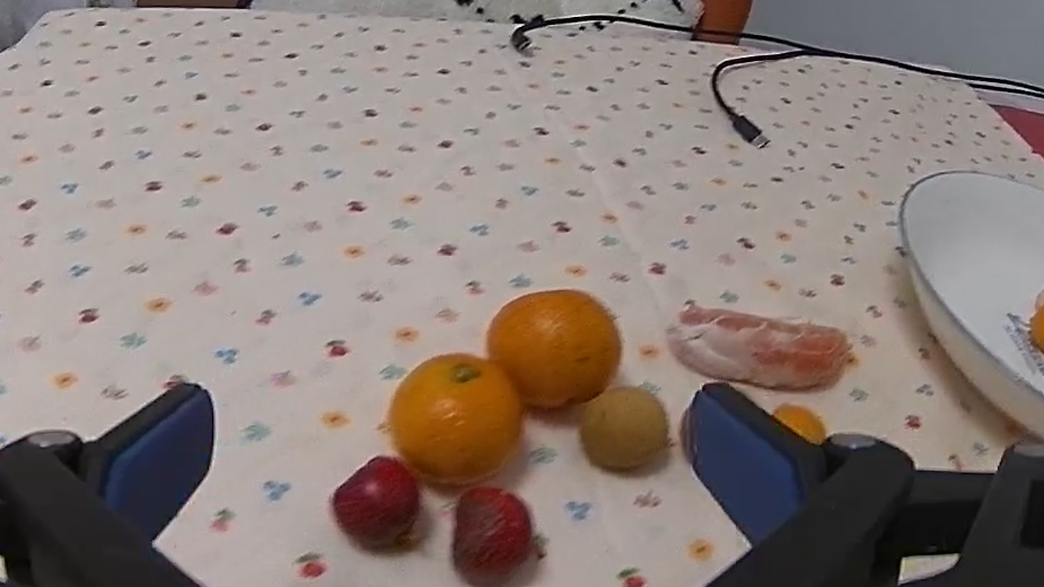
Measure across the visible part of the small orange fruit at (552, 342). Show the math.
Real size ≈ 3.6 cm
Edges: (543, 292), (565, 405)
Apparent size = sqrt((565 - 543)^2 + (405 - 292)^2) = 115 px
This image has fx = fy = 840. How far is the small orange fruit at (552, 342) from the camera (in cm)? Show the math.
Distance from the camera = focal length * real size / apparent size = 840 * 3.6 / 115 = 26.3 cm
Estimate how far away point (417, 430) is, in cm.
22.8
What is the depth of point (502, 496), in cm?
21.3
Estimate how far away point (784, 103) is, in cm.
52.8
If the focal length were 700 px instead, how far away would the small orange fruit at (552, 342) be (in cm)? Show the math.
Distance from the camera = focal length * real size / apparent size = 700 * 3.6 / 115 = 21.9 cm
